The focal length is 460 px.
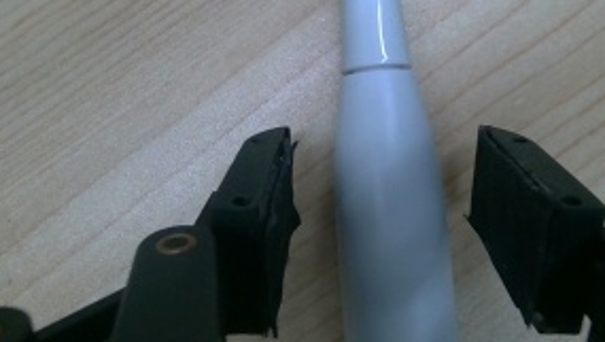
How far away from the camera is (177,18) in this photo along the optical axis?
11.8 cm

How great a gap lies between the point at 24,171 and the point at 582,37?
0.480ft

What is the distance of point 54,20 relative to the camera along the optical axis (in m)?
0.121

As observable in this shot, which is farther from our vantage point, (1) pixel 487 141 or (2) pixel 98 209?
(2) pixel 98 209

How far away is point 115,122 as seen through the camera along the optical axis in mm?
121

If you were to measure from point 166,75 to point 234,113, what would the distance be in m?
0.020

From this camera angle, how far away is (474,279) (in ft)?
0.375

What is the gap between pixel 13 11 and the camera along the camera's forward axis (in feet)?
0.399

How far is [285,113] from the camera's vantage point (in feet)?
0.383

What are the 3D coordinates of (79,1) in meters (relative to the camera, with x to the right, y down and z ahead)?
(-0.057, -0.044, 0.120)

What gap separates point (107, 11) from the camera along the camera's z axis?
0.119 meters

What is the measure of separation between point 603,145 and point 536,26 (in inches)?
1.35

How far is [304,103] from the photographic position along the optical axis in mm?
116

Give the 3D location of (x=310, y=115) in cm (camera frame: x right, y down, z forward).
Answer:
(0.2, -1.4, 11.6)

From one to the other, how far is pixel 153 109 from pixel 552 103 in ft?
0.331

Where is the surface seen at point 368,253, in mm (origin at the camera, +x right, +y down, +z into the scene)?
(14, 17, 99)

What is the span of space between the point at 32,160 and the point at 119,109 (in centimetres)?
2.6

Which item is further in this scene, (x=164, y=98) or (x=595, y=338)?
(x=164, y=98)

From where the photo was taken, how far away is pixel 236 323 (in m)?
0.079

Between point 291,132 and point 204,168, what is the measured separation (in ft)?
0.079

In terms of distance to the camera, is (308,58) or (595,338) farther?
(308,58)
